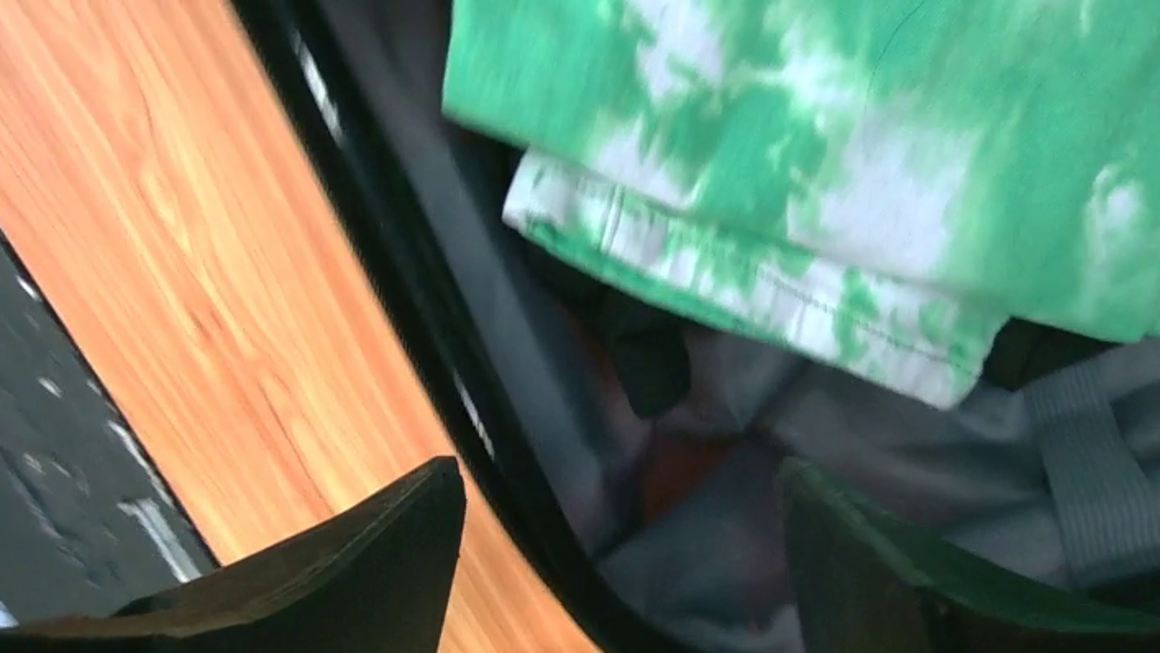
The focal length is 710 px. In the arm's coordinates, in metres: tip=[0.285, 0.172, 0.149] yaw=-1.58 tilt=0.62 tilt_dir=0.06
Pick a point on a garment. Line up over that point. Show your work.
Garment: pixel (854, 176)
Spot straight below the gripper: (615, 400)
Gap right in the image: about 0.062 m
Gap up in the image: about 0.062 m
Image right, in the arm's axes = (cos(yaw), sin(yaw)) = (cos(-1.58), sin(-1.58)) = (-0.009, -1.000)
Image up, in the arm's axes = (-sin(yaw), cos(yaw)) = (1.000, -0.009)
Move = gap right * image right + gap up * image up = 0.062 * (-0.009, -1.000) + 0.062 * (1.000, -0.009) = (0.061, -0.063) m
Target = tip + move = (0.285, 0.172) + (0.061, -0.063) = (0.346, 0.109) m
Distance to move = sqrt(0.061^2 + (-0.063)^2) = 0.088 m
Lined up already (within 0.02 m)? 0.088 >= 0.02, so no
